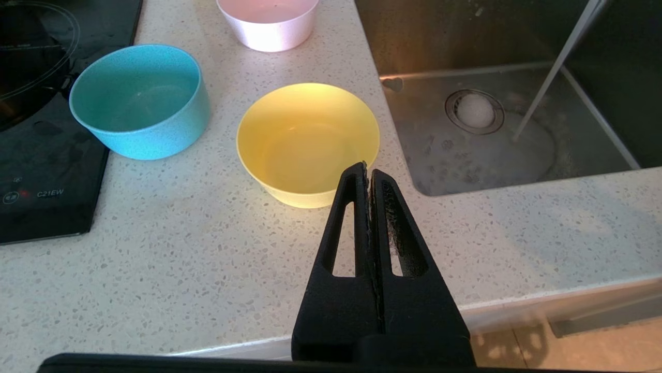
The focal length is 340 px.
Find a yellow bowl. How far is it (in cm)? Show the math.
Position in the image: (307, 139)
Edge pixels: (260, 184), (353, 94)
Apparent size = sqrt((353 - 260)**2 + (184 - 94)**2) = 129 px
True size ~ 12.0 cm
Distance = focal length * true size / apparent size = 340 * 12.0 / 129 = 31.6 cm
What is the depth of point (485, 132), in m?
0.60
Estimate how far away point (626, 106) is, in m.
0.59
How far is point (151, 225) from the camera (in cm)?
29.1
